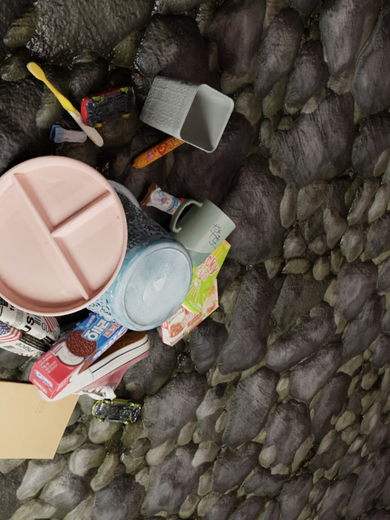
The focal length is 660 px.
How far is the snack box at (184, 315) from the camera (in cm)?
130.9
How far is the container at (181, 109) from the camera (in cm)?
105.8
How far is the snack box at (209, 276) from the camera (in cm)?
126.2
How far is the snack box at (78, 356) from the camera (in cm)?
112.2
